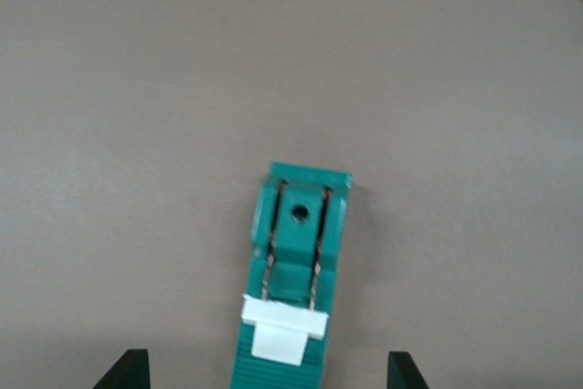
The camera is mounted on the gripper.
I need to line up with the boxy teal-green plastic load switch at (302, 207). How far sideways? Right: 14 millimetres.
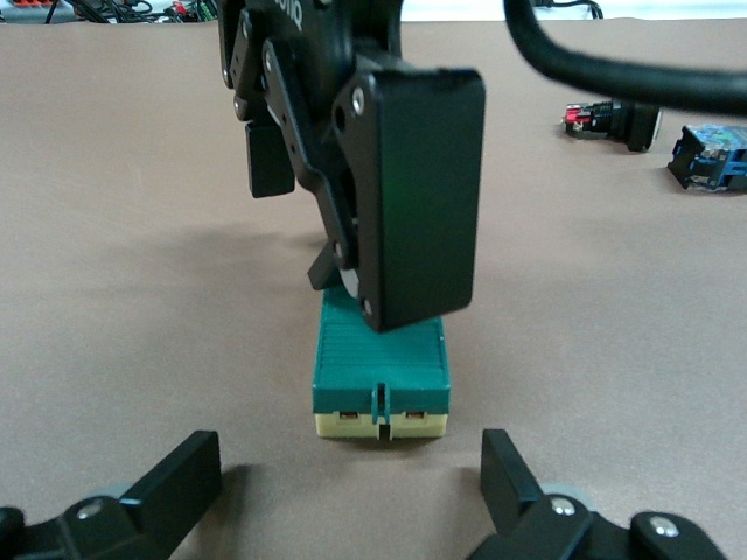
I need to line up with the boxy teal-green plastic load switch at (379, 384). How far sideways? Right: 11 millimetres.
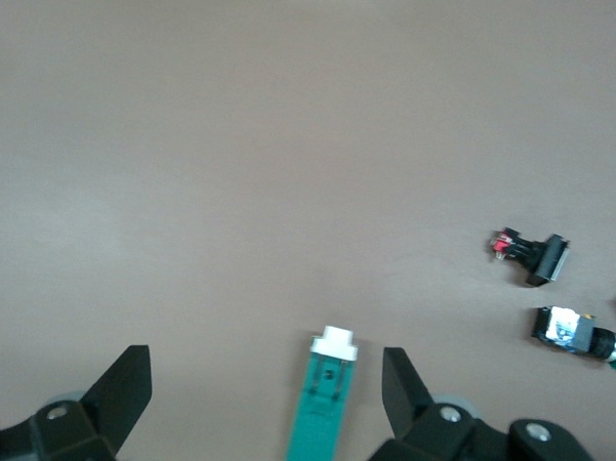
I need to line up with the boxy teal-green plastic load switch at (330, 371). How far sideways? Right: 46 millimetres.
